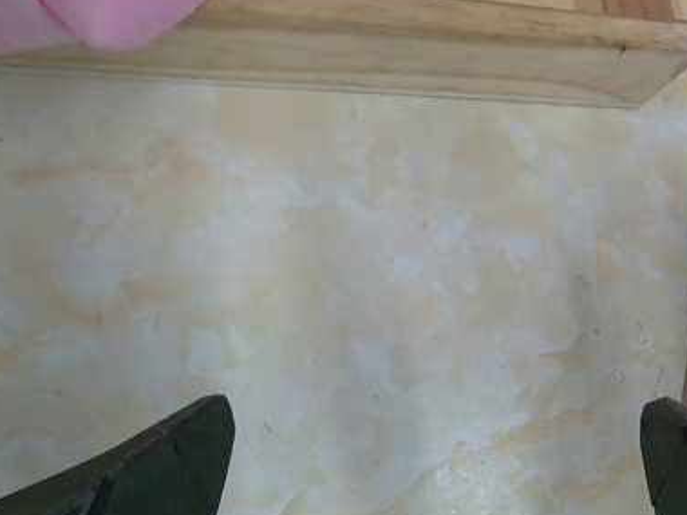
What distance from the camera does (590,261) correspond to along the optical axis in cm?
33.0

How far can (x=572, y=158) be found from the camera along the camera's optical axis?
34.5 cm

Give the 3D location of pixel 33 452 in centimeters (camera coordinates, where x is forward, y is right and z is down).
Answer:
(25.6, -10.8, 6.9)

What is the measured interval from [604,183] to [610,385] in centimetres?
10.2

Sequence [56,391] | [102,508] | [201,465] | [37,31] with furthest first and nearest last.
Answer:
[56,391] > [37,31] > [201,465] > [102,508]

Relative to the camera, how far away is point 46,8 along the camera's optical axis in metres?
0.186

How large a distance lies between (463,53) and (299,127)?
0.252 feet

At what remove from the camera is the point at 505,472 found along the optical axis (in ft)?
0.948

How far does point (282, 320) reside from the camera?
0.289 meters

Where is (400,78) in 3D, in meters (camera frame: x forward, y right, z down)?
(0.319, 0.026, -0.078)

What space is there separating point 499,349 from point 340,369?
72mm

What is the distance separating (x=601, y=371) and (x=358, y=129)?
15.6 centimetres

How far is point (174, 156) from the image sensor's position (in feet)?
0.985

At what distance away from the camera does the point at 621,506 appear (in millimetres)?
295

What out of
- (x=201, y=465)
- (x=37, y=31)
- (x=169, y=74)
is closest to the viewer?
(x=201, y=465)

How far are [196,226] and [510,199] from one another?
5.60 inches

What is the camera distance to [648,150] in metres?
0.358

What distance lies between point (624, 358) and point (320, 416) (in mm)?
147

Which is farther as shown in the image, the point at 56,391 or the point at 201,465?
the point at 56,391

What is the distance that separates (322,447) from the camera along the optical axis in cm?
27.7

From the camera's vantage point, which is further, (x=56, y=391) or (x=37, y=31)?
(x=56, y=391)

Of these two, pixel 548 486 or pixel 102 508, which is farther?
pixel 548 486

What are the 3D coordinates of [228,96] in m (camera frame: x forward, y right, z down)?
(0.314, -0.047, -0.067)
